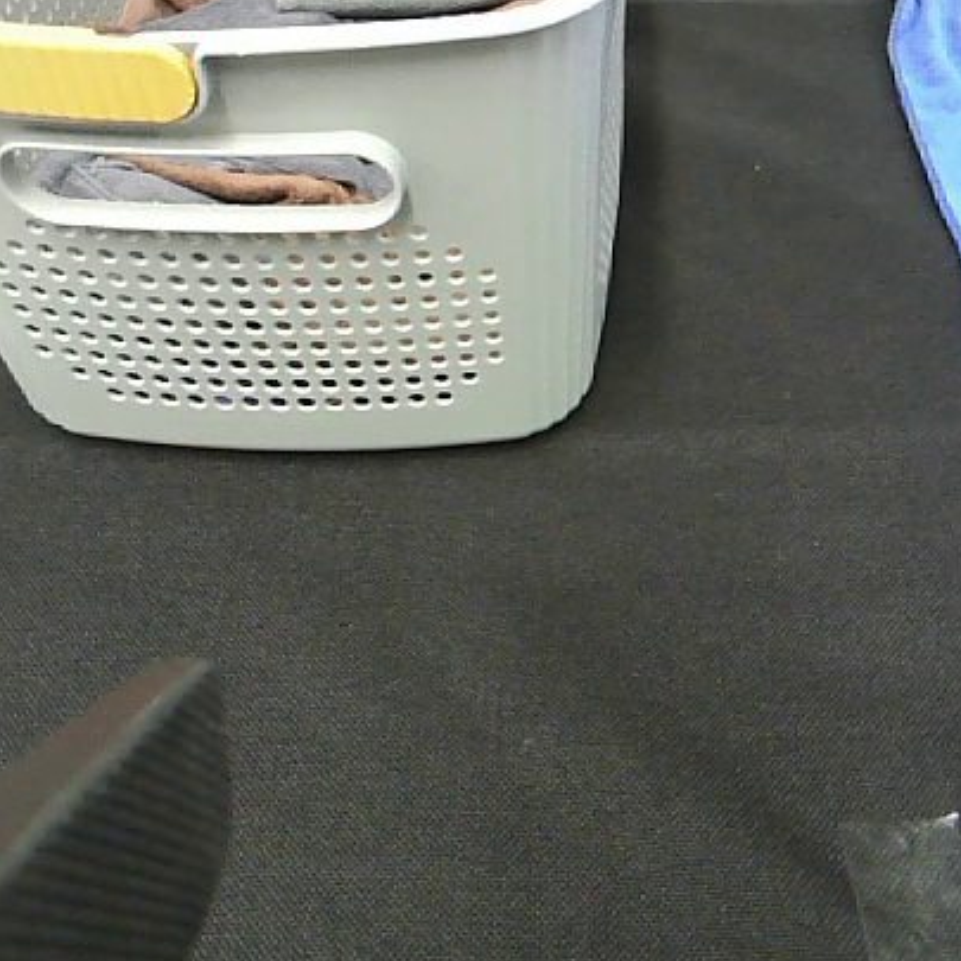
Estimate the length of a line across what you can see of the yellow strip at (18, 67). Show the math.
Actual span ≈ 2.5 cm
Edges: (14, 114), (22, 25)
Span in the image = sqrt((22 - 14)^2 + (114 - 25)^2) = 89 px
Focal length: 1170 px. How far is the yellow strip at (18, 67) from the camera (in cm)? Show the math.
Depth = focal length * actual span / span in the image = 1170 * 2.5 / 89 = 32.9 cm
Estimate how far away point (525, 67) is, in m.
0.331
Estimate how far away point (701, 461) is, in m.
0.458
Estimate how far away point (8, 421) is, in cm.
47.3
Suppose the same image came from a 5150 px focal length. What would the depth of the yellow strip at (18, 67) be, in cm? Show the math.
Depth = focal length * actual span / span in the image = 5150 * 2.5 / 89 = 144.7 cm
